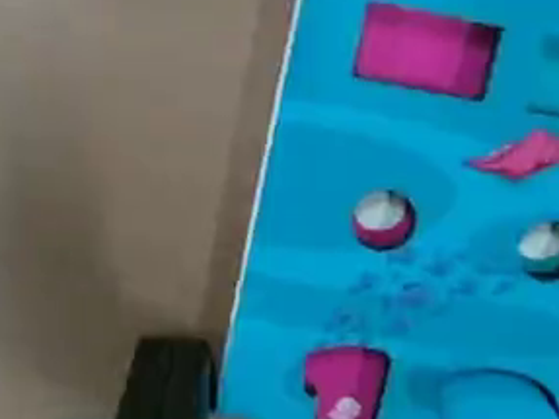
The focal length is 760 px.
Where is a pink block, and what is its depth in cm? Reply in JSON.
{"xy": [413, 47], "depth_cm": 13.8}
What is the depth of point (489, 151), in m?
0.141
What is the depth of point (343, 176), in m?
0.143
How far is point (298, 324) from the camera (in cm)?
14.9
